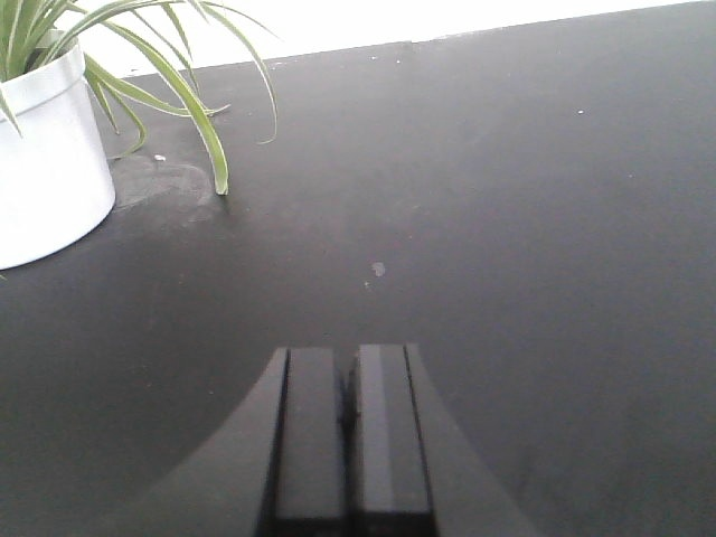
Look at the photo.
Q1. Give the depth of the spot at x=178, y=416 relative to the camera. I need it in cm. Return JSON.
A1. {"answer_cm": 28.1}

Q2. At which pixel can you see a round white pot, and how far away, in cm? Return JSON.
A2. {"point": [45, 168], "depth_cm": 38.9}

